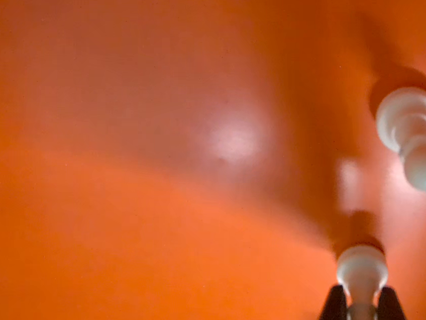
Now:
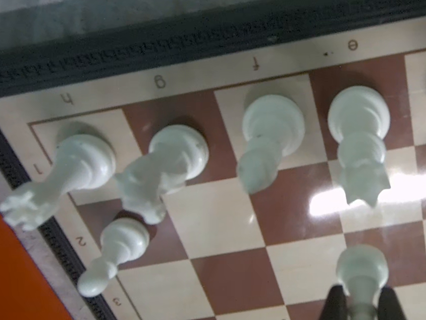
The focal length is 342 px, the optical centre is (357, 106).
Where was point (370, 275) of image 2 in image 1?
moved
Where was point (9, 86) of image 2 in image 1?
out of view
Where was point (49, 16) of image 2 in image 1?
out of view
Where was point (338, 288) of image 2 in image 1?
on the gripper
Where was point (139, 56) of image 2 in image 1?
out of view
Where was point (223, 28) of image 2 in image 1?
out of view
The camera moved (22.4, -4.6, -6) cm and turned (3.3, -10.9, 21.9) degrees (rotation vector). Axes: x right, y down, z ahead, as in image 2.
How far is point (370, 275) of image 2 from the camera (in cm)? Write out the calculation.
Match in image 1: it moved, so can't triangulate
Depth ~ 9.5 cm
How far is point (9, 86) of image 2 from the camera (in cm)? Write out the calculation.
Match in image 1: out of view, so can't triangulate
Depth ~ 10.7 cm
